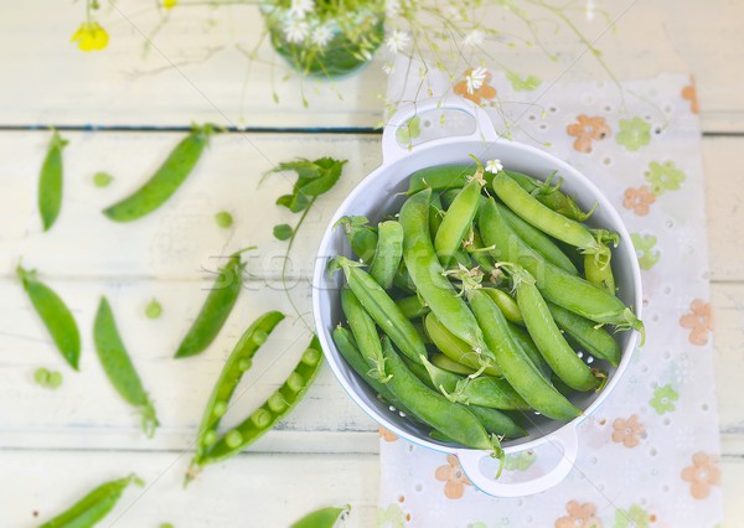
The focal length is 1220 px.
Depth of the colander handle at (525, 486) from the viewer (meters)? 0.591m
How far back from the lens is the pile of pea pods (meters)? 0.588m
Estimate depth: the white colander. (in meters) 0.635m
How far back from the lens is the green pea pod at (556, 277) (meters)? 0.592m
Please report the distance between the lens and the point at (713, 221). (in meters) 0.676m
How far is the white colander at (391, 198) from the pile of pea pods at (480, 304) (meters)? 0.082m
In this image, is the point at (526, 424) over 1m away from the camera? no
